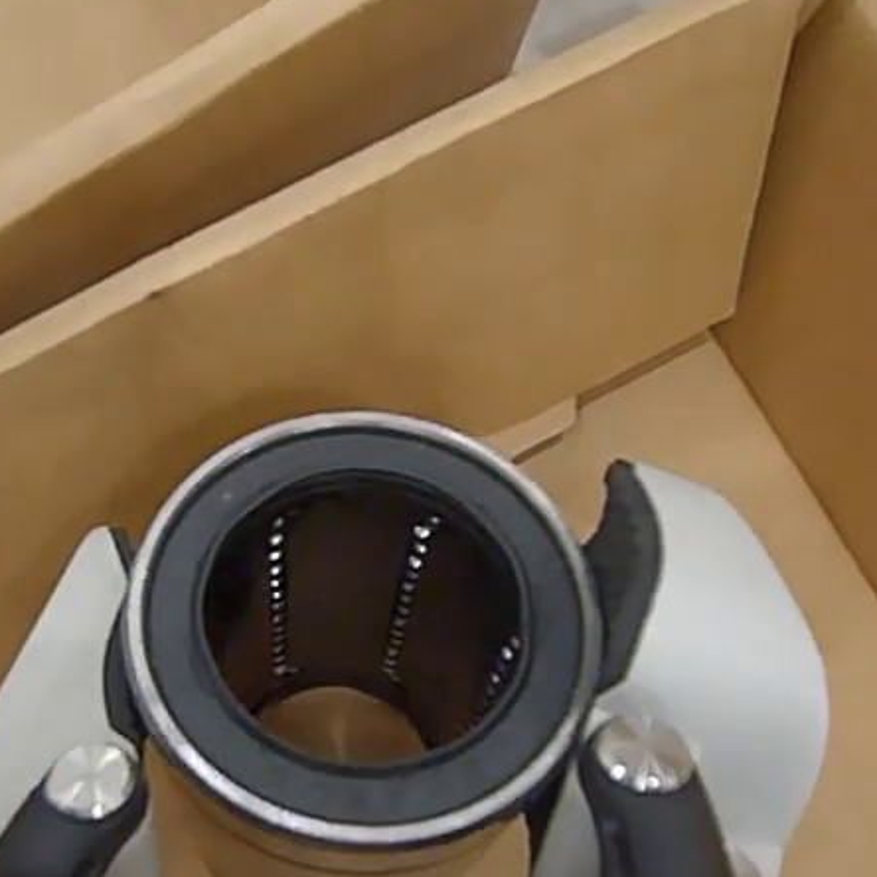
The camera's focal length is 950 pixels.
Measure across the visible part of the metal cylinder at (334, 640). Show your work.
Actual span: about 4.9 cm
Edge pixels: (179, 488), (511, 815)
Apparent span = sqrt((511 - 179)^2 + (815 - 488)^2) = 466 px
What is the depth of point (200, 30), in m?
0.186
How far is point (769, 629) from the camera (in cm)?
9.4
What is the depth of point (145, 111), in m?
0.118
